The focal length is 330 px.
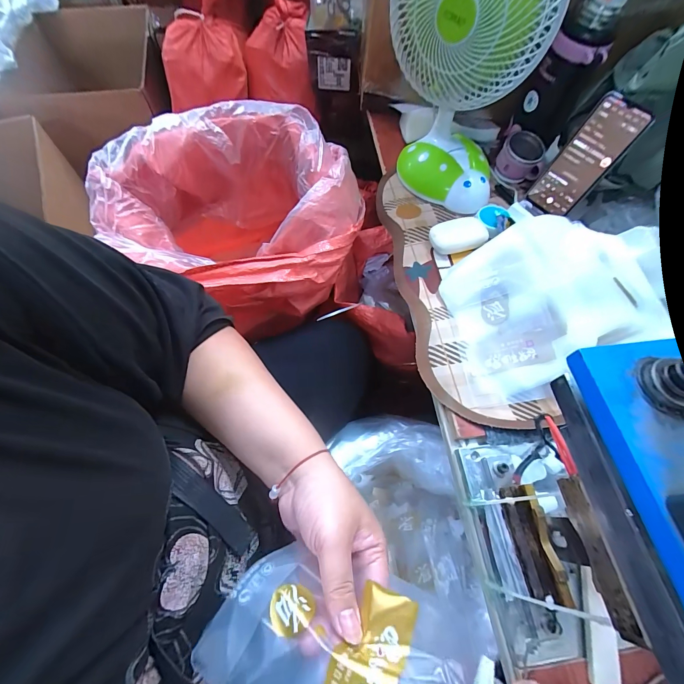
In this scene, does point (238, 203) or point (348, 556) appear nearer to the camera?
point (348, 556)

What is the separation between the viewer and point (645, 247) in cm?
40.9

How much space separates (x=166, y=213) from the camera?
58.6cm

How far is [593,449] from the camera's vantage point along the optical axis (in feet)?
0.706

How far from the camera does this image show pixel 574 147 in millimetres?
494

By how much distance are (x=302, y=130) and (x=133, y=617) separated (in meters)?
0.593

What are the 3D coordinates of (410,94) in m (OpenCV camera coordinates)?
(0.136, -0.492, 0.653)

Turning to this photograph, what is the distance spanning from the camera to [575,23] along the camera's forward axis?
0.467 meters

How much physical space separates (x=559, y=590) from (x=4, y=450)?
1.358 ft

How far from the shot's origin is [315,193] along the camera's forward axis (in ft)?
1.610

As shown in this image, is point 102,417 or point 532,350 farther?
point 532,350

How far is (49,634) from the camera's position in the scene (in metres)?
0.162

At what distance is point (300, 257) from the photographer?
507mm

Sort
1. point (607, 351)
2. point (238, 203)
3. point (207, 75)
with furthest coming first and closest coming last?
point (207, 75) > point (238, 203) > point (607, 351)

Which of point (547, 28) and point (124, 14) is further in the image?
point (124, 14)

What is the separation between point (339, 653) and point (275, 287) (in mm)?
419

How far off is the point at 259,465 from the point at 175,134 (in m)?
0.515

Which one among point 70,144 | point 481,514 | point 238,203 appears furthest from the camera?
point 70,144

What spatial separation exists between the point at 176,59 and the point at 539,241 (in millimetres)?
861

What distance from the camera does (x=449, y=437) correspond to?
1.378ft

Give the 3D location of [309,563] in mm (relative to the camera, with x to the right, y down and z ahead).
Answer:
(-27, 183, 273)

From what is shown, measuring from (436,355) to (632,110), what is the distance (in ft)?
1.373

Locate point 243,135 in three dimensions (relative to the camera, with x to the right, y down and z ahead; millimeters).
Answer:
(-156, -324, 517)
